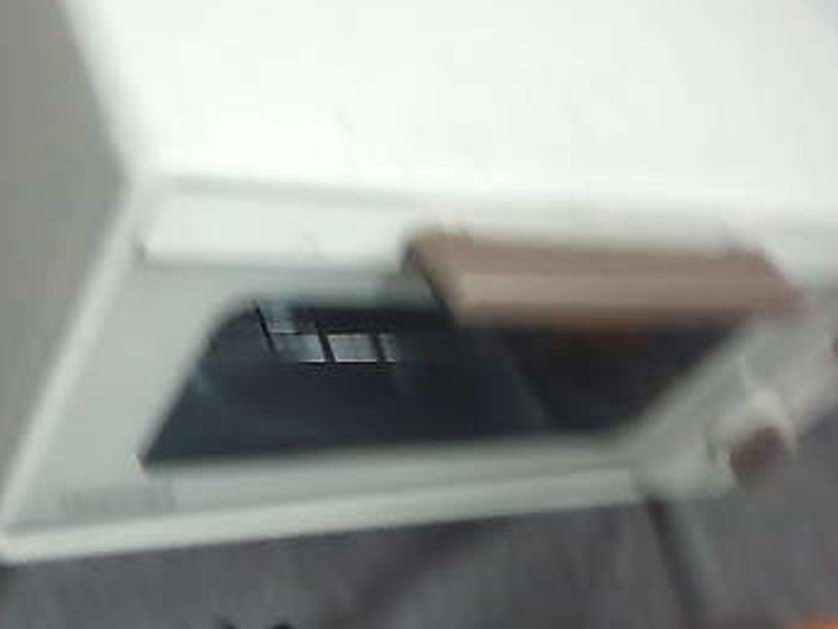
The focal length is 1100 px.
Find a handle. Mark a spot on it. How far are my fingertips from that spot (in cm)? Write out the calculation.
Where the fingertips would meet: pixel (258, 619), depth ≈ 13.3 cm
Handle: pixel (487, 280), depth ≈ 27.8 cm
Forward = object depth - fingertip depth = 27.8 - 13.3 = 14.5 cm
Right of the fingertips ≈ 5.8 cm
Down from the fingertips ≈ -5.6 cm
Straight-line distance = sqrt(forward^2 + right^2 + down^2) = sqrt(14.5^2 + 5.8^2 + (-5.6)^2) = 16.6 cm
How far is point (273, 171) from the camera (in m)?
0.255
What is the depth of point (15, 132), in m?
0.308
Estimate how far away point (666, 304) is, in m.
0.307
